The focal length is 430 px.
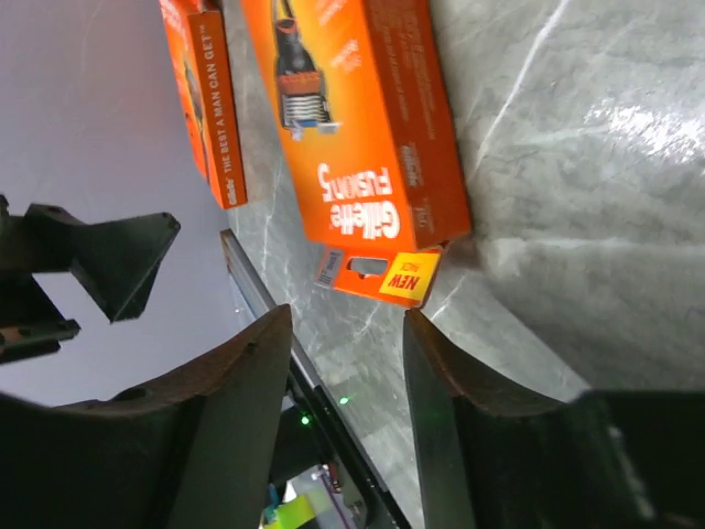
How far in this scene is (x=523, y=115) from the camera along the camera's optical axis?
0.118 metres

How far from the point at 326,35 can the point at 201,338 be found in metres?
0.635

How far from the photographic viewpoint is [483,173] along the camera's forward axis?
0.454ft

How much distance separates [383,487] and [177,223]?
256 mm

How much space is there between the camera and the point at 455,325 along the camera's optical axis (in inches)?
7.12

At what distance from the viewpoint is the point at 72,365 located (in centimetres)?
59.5

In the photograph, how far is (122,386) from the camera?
0.666 metres

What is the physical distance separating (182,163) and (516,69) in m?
0.465

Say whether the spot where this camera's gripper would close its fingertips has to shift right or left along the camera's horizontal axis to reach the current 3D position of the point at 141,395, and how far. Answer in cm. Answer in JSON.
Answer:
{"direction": "left", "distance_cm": 3.2}

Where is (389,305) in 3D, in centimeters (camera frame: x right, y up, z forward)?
(1.5, -2.3, 22.8)

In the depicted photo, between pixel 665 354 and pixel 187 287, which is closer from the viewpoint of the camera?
pixel 665 354

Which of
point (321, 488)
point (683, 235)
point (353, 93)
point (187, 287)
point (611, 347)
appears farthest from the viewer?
point (187, 287)

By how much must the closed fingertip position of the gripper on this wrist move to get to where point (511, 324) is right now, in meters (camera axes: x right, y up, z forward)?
(0.058, -0.003, 0.001)

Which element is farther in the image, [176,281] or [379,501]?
[176,281]

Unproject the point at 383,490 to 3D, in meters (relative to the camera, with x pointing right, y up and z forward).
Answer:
(0.019, -0.183, 0.344)

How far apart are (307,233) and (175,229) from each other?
79 mm

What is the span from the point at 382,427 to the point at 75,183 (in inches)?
15.95

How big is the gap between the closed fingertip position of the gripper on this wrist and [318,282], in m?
0.079

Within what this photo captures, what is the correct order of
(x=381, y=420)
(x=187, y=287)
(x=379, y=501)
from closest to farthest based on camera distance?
(x=381, y=420)
(x=379, y=501)
(x=187, y=287)

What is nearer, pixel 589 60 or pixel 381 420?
pixel 589 60

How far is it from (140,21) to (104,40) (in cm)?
3.7

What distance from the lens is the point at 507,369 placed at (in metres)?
0.160

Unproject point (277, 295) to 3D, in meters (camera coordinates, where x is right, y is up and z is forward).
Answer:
(-0.086, -0.035, 0.448)

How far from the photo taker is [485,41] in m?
0.121

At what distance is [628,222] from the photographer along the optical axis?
102mm

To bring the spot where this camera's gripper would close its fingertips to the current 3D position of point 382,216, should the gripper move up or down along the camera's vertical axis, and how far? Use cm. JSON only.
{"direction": "up", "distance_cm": 3.5}

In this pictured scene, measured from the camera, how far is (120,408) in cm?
6.1
